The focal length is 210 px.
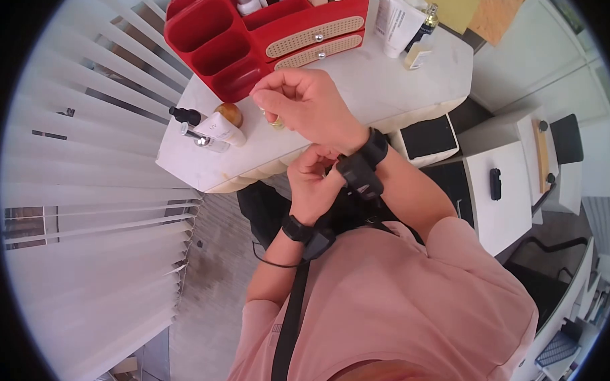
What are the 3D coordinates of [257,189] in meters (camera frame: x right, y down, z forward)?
(-0.154, -0.003, 0.651)

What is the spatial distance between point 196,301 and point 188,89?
128.2 centimetres

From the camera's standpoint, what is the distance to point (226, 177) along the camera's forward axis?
0.432m

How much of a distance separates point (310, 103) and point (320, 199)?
0.466 feet

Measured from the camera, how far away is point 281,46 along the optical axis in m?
0.304

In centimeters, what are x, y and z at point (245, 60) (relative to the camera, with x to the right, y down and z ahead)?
(-12.0, -25.5, 33.4)

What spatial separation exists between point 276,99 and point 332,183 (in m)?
0.141

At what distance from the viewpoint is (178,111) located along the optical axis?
301 millimetres

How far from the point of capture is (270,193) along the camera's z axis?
0.632 meters

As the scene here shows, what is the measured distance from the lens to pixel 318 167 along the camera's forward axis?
0.326 metres

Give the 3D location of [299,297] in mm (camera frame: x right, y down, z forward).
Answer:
(-11, 172, 300)

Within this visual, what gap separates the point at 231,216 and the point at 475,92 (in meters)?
1.709

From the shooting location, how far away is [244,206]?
0.690 metres

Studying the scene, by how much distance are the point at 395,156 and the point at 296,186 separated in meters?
0.157

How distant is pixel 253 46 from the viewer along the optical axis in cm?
29.0

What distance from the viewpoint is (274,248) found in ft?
1.235

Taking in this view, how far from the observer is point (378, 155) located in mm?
249
